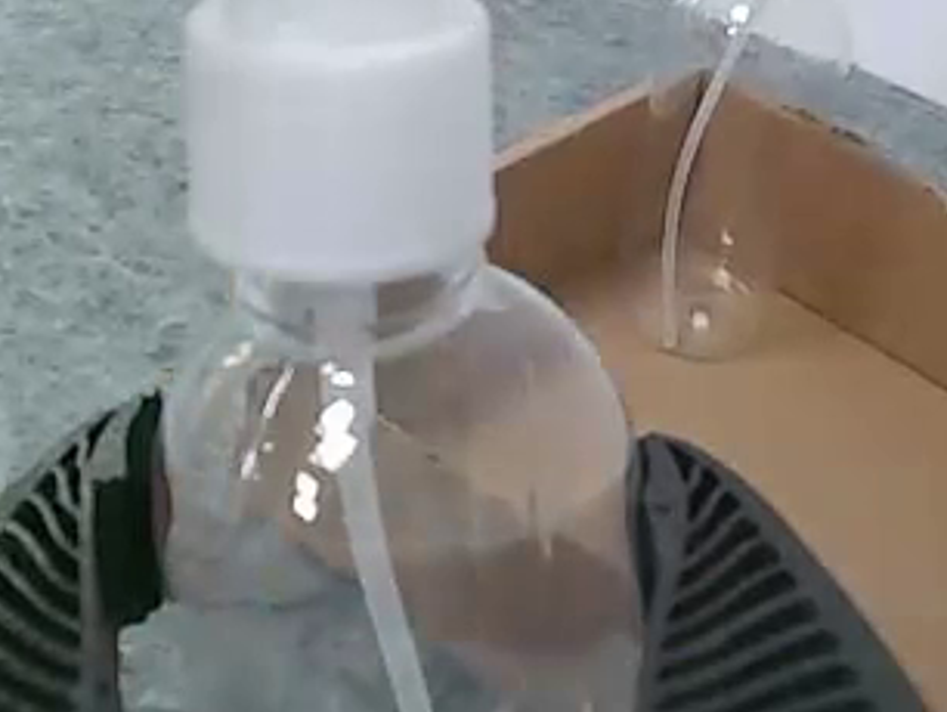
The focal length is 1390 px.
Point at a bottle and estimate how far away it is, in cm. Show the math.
Pixel: (759, 29)
Edges: (671, 22), (840, 81)
Apparent size = sqrt((840 - 671)^2 + (81 - 22)^2) = 179 px
True size: about 4.4 cm
Distance = focal length * true size / apparent size = 1390 * 4.4 / 179 = 34.2 cm
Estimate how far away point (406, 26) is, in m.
0.097
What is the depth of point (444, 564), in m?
0.108
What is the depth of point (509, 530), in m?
0.109
